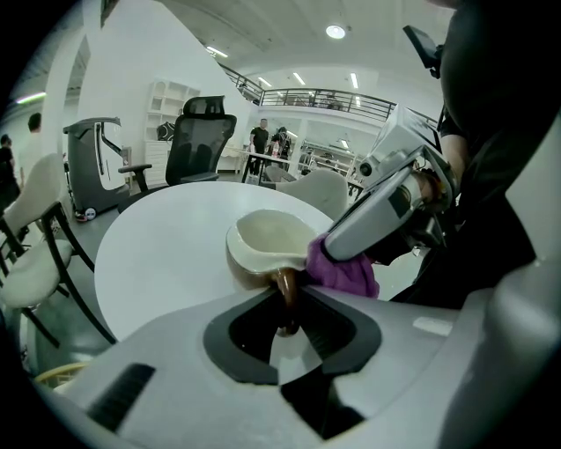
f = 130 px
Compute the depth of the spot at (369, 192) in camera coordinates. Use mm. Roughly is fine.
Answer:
Roughly 142 mm
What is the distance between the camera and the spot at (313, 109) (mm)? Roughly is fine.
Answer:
Roughly 3558 mm
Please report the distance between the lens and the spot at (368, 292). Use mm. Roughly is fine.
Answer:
Roughly 96 mm
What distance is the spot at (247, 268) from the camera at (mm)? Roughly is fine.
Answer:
Roughly 107 mm
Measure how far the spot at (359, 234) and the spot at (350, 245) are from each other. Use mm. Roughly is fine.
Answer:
Roughly 11 mm
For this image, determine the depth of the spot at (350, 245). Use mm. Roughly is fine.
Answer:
Roughly 96 mm
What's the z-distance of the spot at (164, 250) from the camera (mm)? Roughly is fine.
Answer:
Roughly 153 mm
